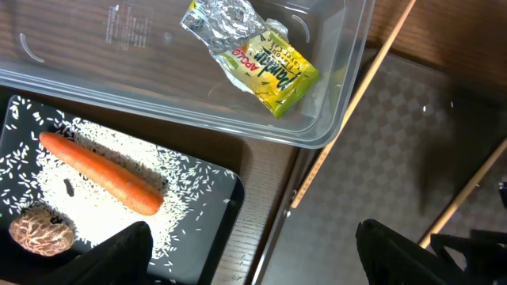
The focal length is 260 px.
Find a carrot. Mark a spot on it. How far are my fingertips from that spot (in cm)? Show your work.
Where the fingertips would meet: pixel (252, 233), depth: about 9.5 cm
Carrot: pixel (127, 187), depth: about 25.7 cm
Ahead = object depth - fingertip depth = 25.7 - 9.5 = 16.2 cm
Right of the fingertips: about -12.7 cm
Down from the fingertips: about 1.1 cm
Straight-line distance = sqrt(ahead^2 + right^2 + down^2) = sqrt(16.2^2 + (-12.7)^2 + 1.1^2) = 20.6 cm
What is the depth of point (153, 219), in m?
0.290
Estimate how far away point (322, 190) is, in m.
0.293
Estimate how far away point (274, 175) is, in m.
0.292
